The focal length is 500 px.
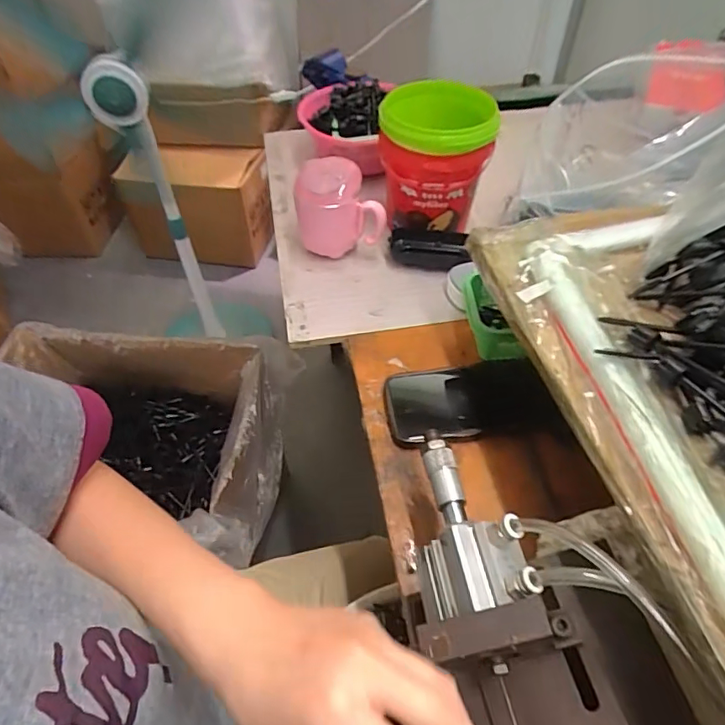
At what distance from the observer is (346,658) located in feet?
0.73

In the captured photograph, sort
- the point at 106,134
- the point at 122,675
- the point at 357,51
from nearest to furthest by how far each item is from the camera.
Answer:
the point at 122,675
the point at 357,51
the point at 106,134

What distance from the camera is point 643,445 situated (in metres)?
0.29

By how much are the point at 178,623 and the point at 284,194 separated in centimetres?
63.6

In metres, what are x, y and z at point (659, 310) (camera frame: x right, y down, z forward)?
(0.220, -0.038, 0.372)

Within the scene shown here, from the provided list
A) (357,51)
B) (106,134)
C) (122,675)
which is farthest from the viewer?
(106,134)

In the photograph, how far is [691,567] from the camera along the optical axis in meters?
0.25

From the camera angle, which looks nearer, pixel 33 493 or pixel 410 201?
pixel 33 493

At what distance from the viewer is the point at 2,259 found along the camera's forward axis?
1409mm

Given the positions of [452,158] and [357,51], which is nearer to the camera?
[452,158]

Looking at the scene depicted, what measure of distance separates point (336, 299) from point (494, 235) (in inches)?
8.40

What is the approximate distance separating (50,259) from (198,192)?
0.77m

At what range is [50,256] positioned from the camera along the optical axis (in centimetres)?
183.7

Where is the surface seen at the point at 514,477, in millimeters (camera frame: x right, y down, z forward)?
(137, 103, 453)

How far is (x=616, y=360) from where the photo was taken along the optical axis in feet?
1.06

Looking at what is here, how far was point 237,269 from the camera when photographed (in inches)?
67.70

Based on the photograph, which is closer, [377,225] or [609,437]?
[609,437]

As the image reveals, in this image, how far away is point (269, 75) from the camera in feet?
4.52

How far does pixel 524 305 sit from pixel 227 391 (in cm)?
73.0

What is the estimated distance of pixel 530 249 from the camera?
399mm

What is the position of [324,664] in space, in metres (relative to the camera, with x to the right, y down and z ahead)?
(-0.017, 0.133, 0.221)

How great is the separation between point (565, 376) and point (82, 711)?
314mm

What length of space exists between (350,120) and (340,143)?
43mm
